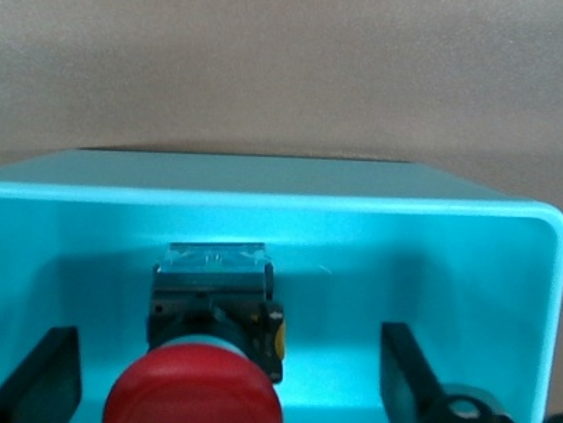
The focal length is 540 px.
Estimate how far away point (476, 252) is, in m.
0.15
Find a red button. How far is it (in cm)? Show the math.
Location: (192, 405)
Edge pixels: (107, 404), (279, 404)
Apparent size = 279 - 107 = 172 px
Actual size ≈ 3.5 cm
Distance from the camera = focal length * actual size / apparent size = 540 * 3.5 / 172 = 11.0 cm
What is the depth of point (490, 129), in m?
0.18
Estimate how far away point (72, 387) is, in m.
0.15
